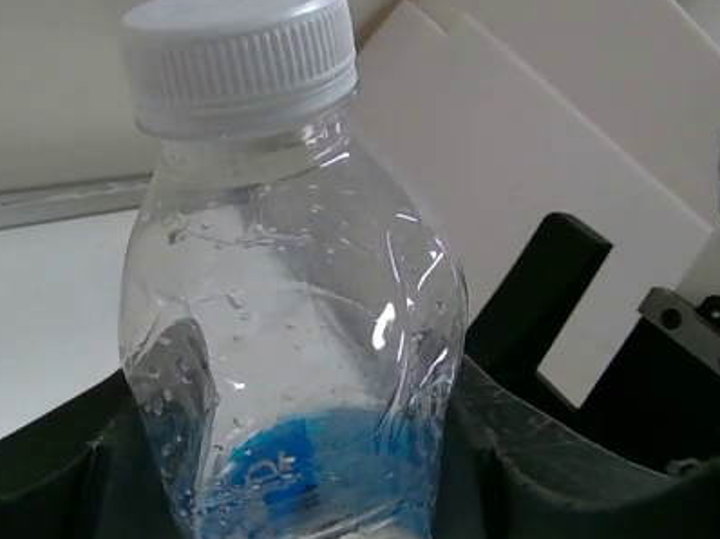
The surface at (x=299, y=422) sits 0.10 m from the camera.
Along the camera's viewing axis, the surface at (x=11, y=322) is 0.63 m out.
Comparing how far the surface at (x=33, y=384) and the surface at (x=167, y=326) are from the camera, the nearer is the surface at (x=167, y=326).
